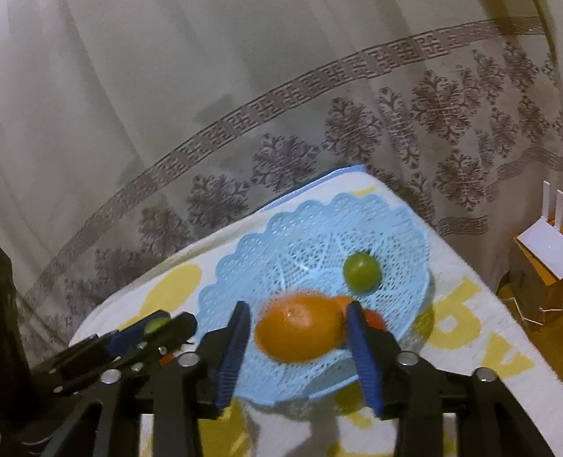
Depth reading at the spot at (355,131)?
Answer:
0.497 m
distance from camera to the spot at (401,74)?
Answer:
0.364 m
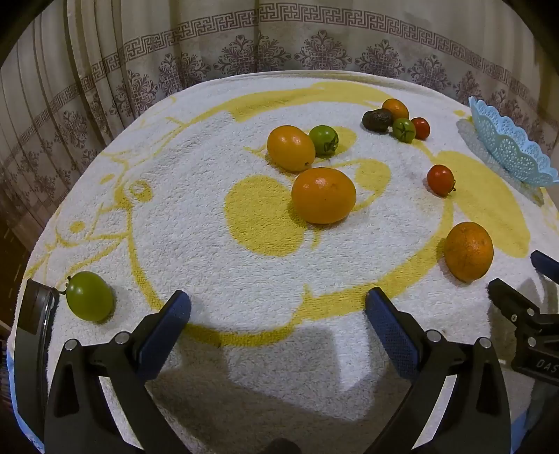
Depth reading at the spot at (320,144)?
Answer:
0.175 m
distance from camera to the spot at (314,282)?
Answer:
0.116 m
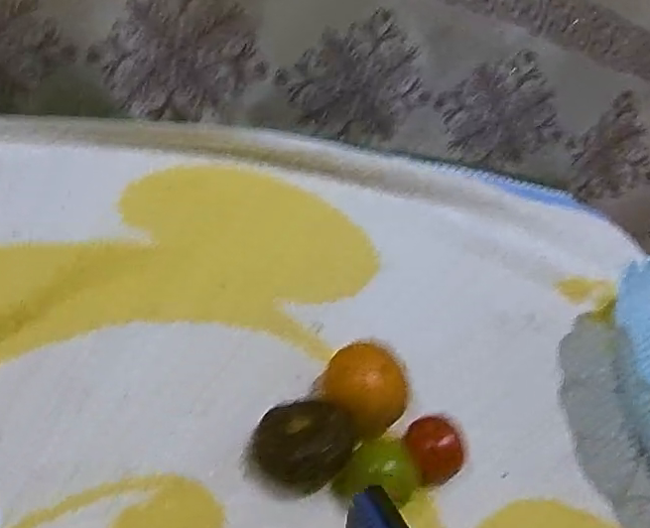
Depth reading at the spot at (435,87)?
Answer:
0.529 m
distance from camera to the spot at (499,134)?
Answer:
0.577 m
